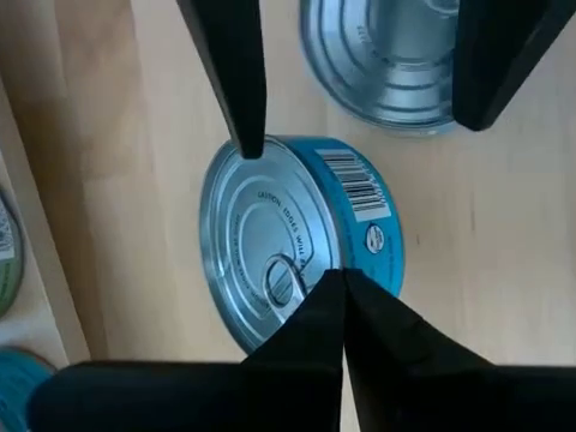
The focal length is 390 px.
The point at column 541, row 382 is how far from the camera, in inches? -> 1.3 in
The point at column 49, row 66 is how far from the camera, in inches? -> 8.6 in
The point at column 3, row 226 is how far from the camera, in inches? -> 6.7 in
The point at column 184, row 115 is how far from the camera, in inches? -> 7.7 in
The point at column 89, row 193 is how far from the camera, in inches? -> 8.6 in
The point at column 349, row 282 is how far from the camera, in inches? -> 3.7 in
